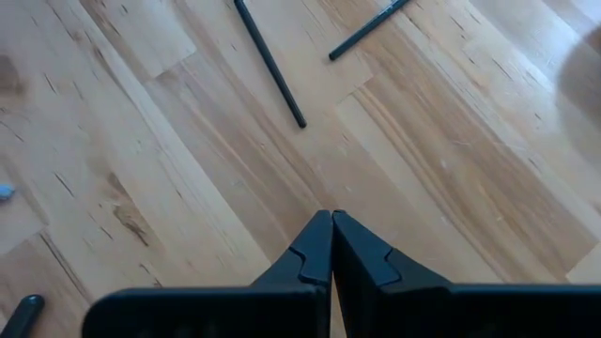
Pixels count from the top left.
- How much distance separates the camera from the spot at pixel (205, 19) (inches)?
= 8.3
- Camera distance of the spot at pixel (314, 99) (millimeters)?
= 200
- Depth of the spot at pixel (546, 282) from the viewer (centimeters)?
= 18.0
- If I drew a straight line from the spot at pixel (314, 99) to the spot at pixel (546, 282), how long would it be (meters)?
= 0.179
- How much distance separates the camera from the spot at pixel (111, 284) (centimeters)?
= 17.1
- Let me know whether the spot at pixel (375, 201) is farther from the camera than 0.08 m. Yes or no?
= Yes
